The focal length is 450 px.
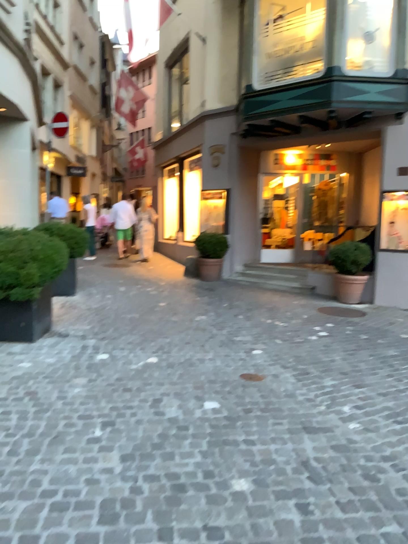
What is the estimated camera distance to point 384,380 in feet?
12.8

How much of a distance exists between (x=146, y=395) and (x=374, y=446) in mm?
1560

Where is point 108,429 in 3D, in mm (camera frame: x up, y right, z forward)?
(-996, -578, 2770)

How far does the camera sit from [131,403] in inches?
124

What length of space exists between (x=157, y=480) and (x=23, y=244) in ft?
9.89

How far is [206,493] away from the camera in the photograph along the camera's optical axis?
218cm

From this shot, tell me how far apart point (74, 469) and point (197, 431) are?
0.79 m

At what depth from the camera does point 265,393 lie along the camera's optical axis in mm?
3479

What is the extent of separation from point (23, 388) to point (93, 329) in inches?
66.4

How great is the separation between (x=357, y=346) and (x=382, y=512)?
297 cm

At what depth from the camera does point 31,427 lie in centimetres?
275

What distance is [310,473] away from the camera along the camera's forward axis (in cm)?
238

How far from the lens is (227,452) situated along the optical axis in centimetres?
256

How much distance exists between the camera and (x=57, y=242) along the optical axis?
4.73m

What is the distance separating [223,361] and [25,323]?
6.67 ft

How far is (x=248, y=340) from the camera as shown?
196 inches

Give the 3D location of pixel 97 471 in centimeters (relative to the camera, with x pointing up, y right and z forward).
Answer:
(-105, -54, 231)

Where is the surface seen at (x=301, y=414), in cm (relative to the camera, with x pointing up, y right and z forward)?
(-102, 68, 312)
